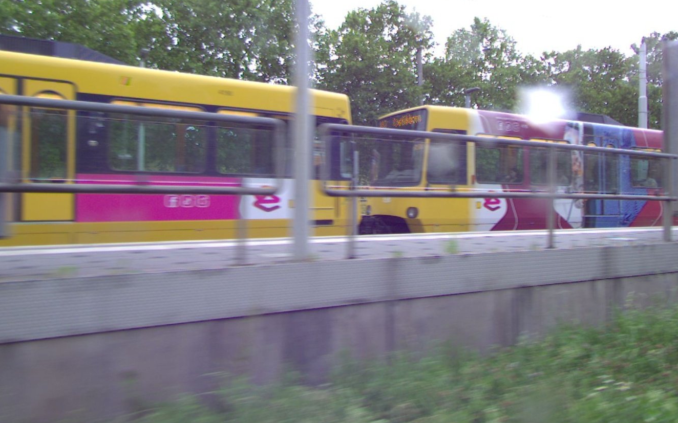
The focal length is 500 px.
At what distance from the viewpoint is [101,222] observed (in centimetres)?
786

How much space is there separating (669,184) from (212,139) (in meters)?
6.71

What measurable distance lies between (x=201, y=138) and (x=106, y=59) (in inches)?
74.2

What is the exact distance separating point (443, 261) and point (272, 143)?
4.93ft

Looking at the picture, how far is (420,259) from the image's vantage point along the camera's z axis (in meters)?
3.58

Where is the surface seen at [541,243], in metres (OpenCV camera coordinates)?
(1.86, 0.28, 4.63)

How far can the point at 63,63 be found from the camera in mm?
7574

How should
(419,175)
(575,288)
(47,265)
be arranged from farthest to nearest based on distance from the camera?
(419,175) → (575,288) → (47,265)

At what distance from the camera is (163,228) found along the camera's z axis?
833cm

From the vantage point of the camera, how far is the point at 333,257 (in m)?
3.42

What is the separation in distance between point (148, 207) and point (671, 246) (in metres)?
7.16

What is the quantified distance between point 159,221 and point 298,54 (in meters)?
5.79

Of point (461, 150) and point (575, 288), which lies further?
point (461, 150)

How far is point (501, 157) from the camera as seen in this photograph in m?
15.0

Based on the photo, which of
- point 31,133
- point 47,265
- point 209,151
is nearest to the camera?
point 31,133

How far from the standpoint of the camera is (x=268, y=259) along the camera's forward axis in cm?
317

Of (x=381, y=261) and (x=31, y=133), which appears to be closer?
(x=31, y=133)

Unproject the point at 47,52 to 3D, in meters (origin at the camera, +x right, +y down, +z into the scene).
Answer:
(-4.48, -2.36, 7.75)

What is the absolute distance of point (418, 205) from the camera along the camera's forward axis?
10894mm

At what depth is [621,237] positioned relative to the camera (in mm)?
5415

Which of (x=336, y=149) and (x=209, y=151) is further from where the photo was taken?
(x=209, y=151)

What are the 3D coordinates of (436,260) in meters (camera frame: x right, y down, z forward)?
(0.70, 0.34, 3.65)

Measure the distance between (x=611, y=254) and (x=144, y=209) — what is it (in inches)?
262
